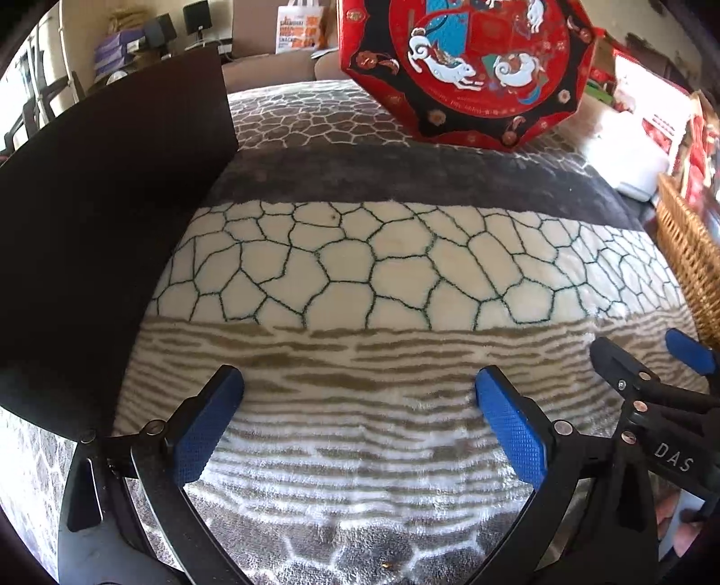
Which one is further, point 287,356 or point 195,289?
point 195,289

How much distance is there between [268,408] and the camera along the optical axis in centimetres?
10.4

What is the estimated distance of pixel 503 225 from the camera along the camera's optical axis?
17.0 cm

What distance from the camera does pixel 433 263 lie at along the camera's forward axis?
5.88 inches

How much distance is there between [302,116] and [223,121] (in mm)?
128

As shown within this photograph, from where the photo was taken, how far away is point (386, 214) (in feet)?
0.569

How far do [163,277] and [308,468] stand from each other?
140mm

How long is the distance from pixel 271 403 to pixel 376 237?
107 millimetres

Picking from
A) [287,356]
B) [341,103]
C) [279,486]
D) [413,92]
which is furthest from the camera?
[341,103]

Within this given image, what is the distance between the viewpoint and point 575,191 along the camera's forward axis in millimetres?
209

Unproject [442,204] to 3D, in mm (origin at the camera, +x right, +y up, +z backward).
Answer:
(59, 59, -180)

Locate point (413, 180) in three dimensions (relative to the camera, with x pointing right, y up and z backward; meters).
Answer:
(0.043, 0.084, -0.199)

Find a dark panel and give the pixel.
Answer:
(90, 216)

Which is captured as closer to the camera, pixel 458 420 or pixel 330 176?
pixel 458 420

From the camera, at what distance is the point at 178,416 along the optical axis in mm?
68

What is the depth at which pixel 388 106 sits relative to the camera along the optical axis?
0.699 feet

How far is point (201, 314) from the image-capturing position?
0.426 ft
